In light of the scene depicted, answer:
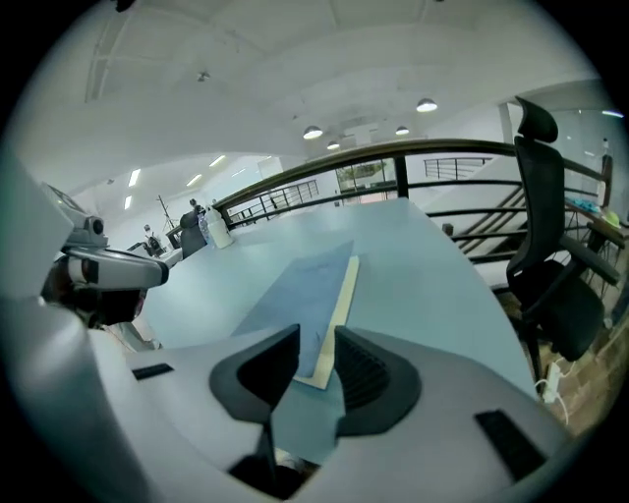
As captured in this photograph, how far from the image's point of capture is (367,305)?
18.0 centimetres

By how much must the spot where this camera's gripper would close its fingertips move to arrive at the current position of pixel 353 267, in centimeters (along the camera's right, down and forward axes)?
(7.2, -2.6, 15.0)

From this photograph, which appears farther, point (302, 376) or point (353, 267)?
point (353, 267)

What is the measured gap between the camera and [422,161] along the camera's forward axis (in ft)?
16.24

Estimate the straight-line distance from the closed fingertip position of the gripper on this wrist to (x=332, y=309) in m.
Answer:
0.09

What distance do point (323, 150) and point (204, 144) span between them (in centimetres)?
496.6

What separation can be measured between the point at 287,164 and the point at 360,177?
12.023 feet

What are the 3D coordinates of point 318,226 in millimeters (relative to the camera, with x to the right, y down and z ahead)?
(9, -94, 529)

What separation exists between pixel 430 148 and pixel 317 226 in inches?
28.30

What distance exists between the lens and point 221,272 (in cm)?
39.6

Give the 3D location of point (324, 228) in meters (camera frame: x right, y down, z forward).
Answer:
(0.028, -0.081, 0.494)

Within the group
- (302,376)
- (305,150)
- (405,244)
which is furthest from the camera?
(305,150)

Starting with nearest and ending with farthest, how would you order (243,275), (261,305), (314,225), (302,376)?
(302,376) < (261,305) < (243,275) < (314,225)

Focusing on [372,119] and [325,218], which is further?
[372,119]

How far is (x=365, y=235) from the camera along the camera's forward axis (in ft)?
1.20

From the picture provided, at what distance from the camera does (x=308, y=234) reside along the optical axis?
1.578ft

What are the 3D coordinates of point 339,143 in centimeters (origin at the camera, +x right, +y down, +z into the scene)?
(96.2, -451.7, 533.2)

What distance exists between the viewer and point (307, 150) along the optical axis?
19.231 ft

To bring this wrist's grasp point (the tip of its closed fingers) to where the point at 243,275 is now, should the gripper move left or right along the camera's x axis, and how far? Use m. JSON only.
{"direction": "left", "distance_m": 0.171}

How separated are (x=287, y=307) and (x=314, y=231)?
1.057 ft

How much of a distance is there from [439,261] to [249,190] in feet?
3.66

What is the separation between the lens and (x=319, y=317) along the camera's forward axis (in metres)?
0.18

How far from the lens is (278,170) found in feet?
16.29

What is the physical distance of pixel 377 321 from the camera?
0.15m

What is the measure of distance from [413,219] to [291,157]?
6.33m

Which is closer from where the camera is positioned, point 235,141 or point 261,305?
point 261,305

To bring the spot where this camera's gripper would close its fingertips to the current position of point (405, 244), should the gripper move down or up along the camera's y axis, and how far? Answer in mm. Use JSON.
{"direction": "up", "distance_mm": 70}
